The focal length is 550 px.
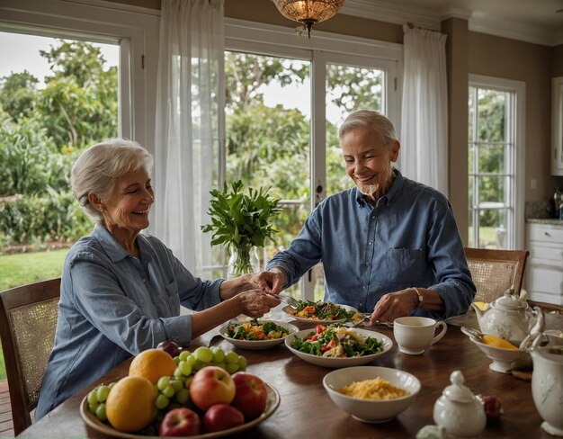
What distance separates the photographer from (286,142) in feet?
18.9

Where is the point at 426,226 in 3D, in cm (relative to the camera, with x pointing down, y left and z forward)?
(3, -56, 214)

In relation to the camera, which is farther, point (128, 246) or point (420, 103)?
point (420, 103)

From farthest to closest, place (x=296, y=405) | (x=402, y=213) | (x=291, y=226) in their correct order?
(x=291, y=226) → (x=402, y=213) → (x=296, y=405)

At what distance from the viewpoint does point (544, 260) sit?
17.6 feet

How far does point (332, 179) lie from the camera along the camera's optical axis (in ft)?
16.2

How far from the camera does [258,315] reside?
1.78 m

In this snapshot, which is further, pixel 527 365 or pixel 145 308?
pixel 145 308

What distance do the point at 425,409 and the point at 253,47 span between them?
10.7 ft

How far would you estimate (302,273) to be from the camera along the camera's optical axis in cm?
244

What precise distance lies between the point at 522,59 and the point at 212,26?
135 inches

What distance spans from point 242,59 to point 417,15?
1747mm

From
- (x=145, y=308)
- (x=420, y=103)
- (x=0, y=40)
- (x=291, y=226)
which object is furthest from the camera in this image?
(x=291, y=226)

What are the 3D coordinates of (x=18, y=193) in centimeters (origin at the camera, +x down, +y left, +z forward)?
(-16, 160, 334)

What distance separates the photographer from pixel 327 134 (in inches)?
176

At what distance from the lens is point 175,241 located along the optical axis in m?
3.58

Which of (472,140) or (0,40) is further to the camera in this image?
(472,140)

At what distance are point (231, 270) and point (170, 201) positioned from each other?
4.24 ft

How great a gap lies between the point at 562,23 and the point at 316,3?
4.01 m

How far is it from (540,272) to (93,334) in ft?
15.9

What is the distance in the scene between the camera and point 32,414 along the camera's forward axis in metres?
2.77

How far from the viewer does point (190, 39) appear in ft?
11.8

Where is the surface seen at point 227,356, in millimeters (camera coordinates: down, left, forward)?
(284, 113, 1144)
